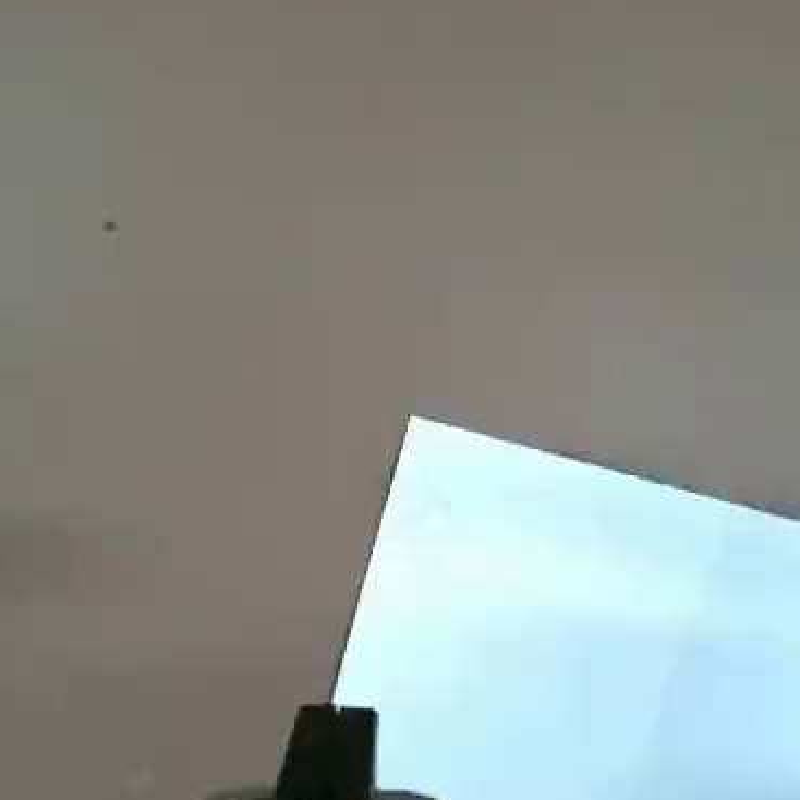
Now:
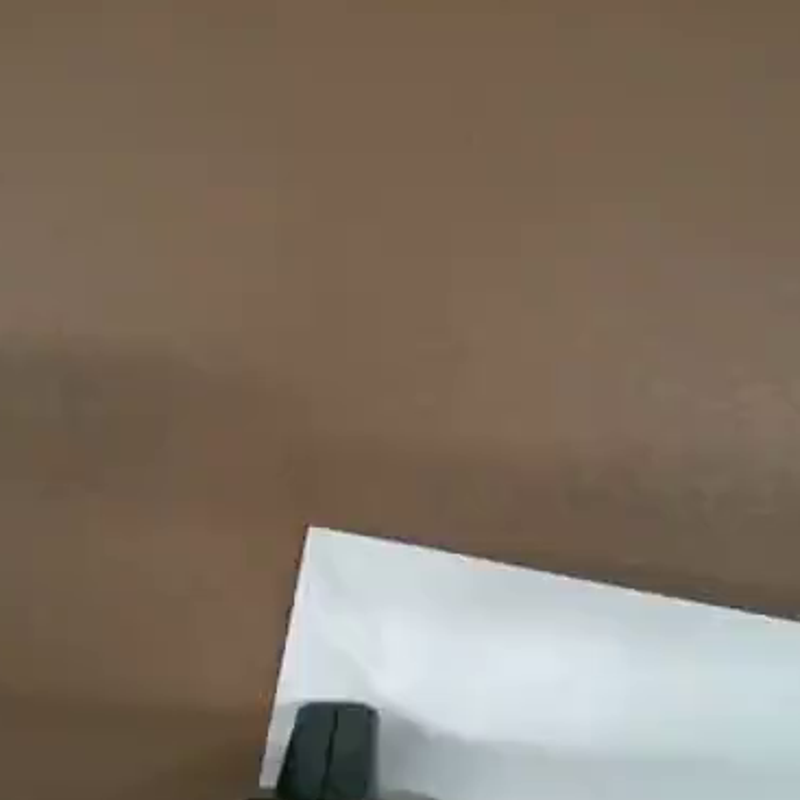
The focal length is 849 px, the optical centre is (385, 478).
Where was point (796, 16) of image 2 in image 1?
[648, 192]
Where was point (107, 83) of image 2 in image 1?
[340, 198]
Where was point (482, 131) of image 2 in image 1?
[505, 234]
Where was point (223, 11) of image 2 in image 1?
[394, 170]
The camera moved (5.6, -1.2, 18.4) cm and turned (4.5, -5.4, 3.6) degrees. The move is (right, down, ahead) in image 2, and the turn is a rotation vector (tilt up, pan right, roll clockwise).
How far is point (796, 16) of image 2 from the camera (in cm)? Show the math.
In image 1: (648, 192)
Lens distortion: small
Corrected for the turn = (648, 192) rotated by (-4.5, 5.4, -3.6) degrees = (714, 238)
Shift in y = 238 - 16 = 222 px
Pixels from centre = 238 - 478 = -240 px
Depth = (focal length × move down - pixels from centre × move ahead) / shift = (849 × (-1.2) - (-240) × 18.4) / 222 = (-1018.8 - (-4416)) / 222 = 3397.2 / 222 = 15.3 cm
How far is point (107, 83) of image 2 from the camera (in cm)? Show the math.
In image 1: (340, 198)
Lens distortion: small
Corrected for the turn = (340, 198) rotated by (-4.5, 5.4, -3.6) degrees = (405, 271)
Shift in x = 405 - 107 = 298 px
Pixels from centre = 405 - 385 = 20 px
Depth = (focal length × move right - pixels from centre × move ahead) / shift = (849 × 5.6 - 20 × 18.4) / 298 = (4754.4 - 368) / 298 = 4386.4 / 298 = 14.7 cm
